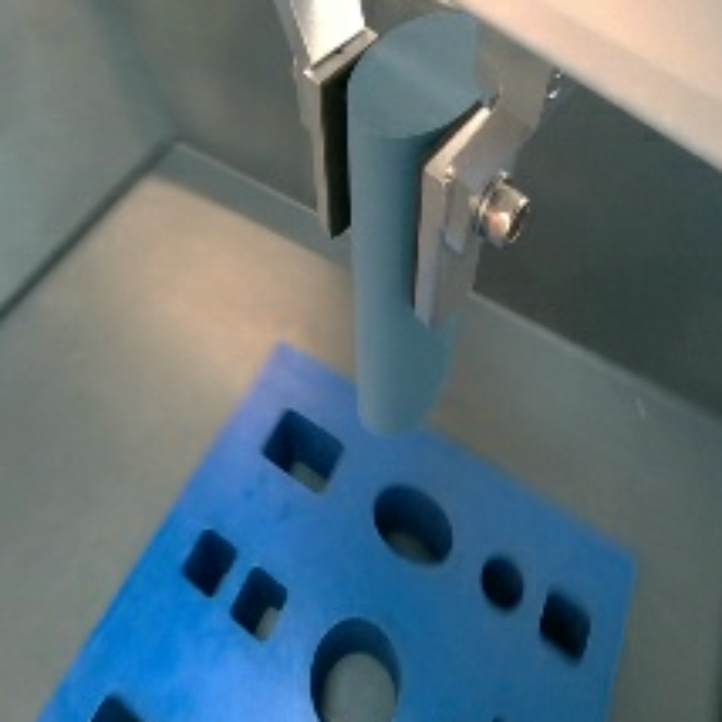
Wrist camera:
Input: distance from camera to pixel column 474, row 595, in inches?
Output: 10.5
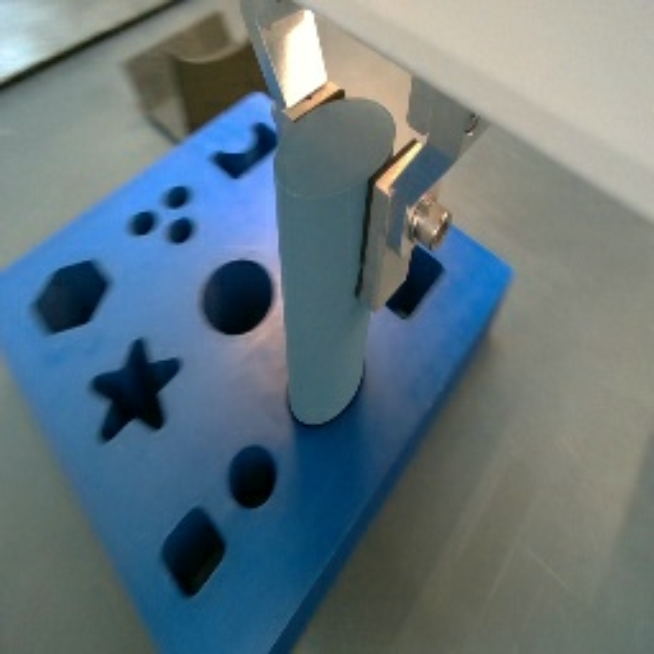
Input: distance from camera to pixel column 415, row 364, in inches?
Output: 8.2
